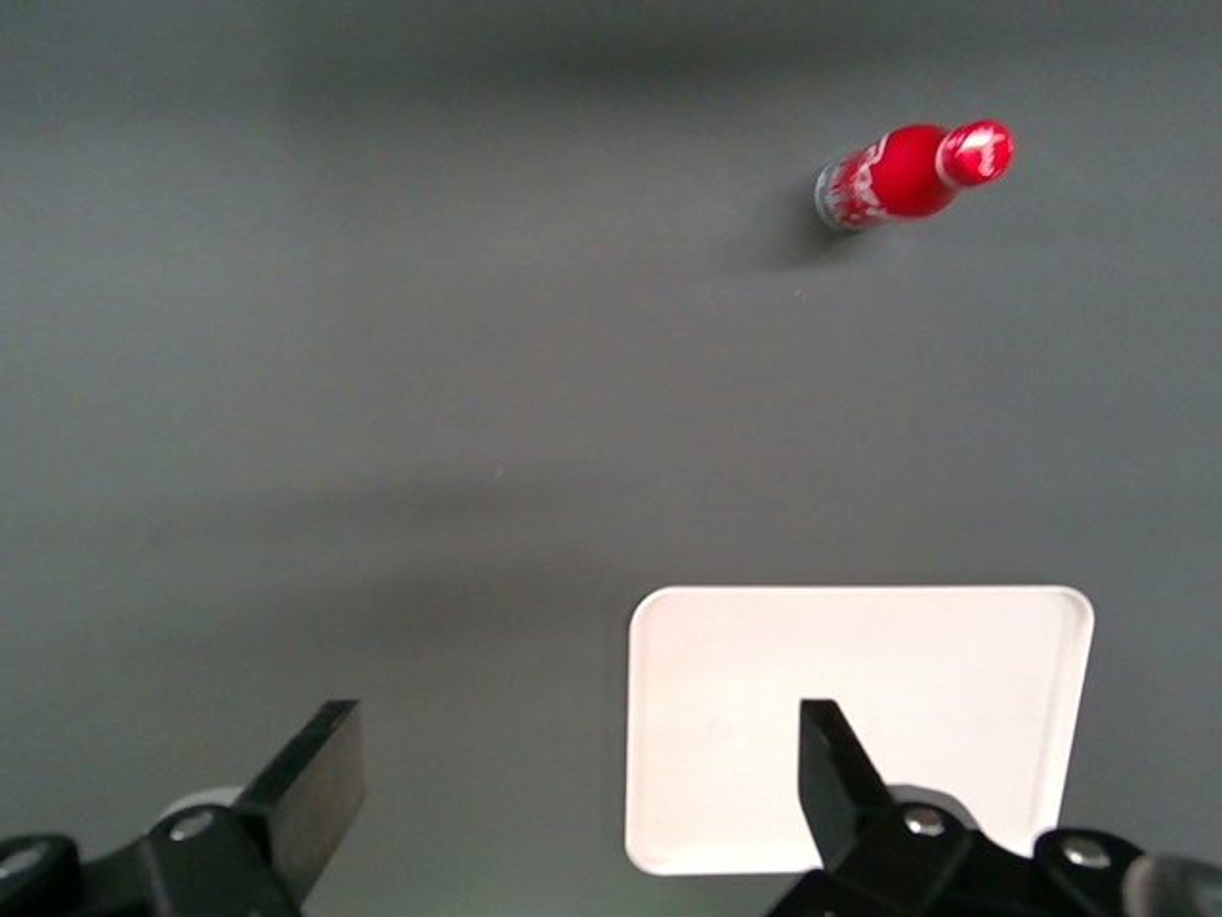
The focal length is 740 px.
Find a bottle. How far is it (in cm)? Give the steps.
Pixel: (909, 172)
Opposite edges: (894, 130), (933, 213)
Apparent span = √((933 - 894)² + (213 - 130)²) = 92 px
True span ≈ 5.1 cm
Depth = focal length · true span / apparent span = 740 · 5.1 / 92 = 41.0 cm
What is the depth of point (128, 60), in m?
0.474
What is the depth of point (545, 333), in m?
0.527
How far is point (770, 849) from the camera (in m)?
0.628
